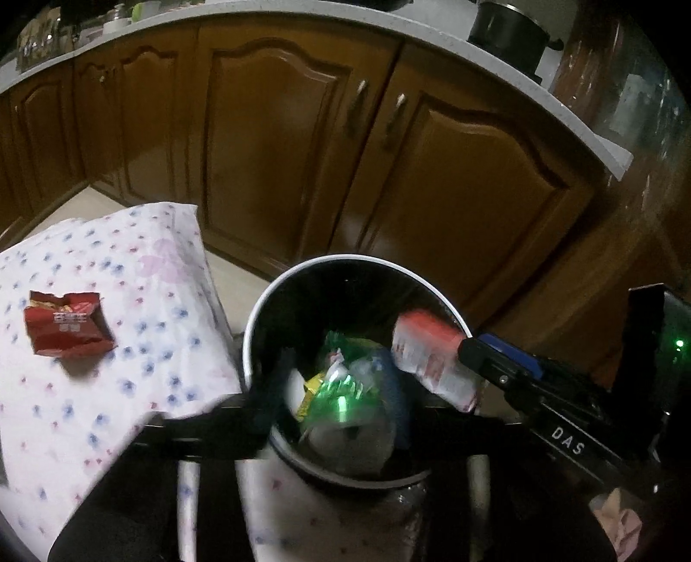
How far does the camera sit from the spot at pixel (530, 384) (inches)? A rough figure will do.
4 inches
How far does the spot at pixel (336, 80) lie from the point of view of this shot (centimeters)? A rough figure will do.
38 centimeters
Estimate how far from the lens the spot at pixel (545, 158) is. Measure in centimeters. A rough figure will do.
33 centimeters
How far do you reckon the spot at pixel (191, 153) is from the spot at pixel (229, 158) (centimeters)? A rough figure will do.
14 centimeters
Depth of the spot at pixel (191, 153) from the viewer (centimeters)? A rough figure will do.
59 centimeters
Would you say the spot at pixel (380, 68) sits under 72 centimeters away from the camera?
yes
